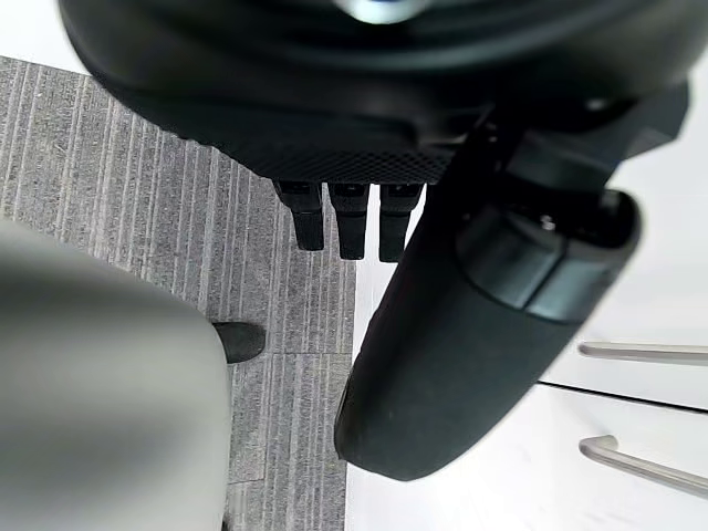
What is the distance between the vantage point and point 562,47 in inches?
1.52

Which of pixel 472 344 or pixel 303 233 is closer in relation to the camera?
pixel 472 344

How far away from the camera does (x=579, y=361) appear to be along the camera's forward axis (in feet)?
0.809

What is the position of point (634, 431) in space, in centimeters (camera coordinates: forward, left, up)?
(20.8, -16.8, -9.5)

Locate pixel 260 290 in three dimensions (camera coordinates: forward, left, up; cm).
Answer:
(63.0, 20.5, -1.6)

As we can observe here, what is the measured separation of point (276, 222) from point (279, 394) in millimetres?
330

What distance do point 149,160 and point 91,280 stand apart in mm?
557

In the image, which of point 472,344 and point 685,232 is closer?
point 472,344

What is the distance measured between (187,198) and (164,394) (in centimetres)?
55.9

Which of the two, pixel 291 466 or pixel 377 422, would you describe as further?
pixel 291 466

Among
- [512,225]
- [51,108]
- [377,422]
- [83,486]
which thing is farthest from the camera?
[51,108]

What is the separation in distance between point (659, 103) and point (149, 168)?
70.8 cm

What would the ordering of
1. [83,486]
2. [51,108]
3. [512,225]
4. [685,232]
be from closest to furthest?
[512,225] < [83,486] < [685,232] < [51,108]

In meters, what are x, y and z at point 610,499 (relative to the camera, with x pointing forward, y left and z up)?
(0.220, -0.162, -0.145)

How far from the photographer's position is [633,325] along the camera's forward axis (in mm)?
216

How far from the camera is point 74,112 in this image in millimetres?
549

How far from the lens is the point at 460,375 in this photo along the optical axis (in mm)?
63

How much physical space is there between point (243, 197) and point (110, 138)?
23.0cm

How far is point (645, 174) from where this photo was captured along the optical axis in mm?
217

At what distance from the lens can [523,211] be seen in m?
0.046

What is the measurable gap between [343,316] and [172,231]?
0.350 m

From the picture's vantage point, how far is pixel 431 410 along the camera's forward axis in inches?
2.79

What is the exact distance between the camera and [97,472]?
105 millimetres
